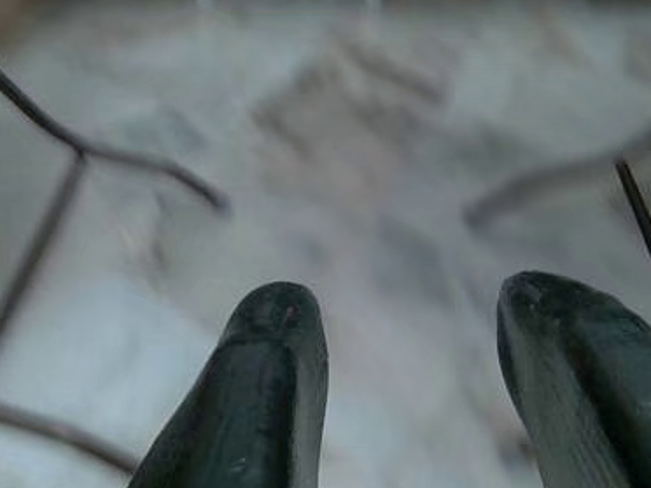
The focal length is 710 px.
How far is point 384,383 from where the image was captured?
98.7 cm

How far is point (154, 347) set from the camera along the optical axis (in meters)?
1.030

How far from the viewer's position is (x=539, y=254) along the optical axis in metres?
1.157

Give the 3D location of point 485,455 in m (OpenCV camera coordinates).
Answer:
(0.206, 0.272, 0.917)

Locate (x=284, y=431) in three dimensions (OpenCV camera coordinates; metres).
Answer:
(-0.004, 0.017, 0.065)

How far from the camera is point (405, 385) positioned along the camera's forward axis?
98.4 centimetres

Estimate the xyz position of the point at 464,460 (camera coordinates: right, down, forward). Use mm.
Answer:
(178, 277, 913)

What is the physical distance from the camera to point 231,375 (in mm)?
72

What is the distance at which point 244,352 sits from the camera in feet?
0.247

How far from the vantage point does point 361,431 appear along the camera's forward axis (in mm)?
943

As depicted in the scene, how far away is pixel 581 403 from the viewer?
6.9 cm

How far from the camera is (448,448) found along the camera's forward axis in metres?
0.924
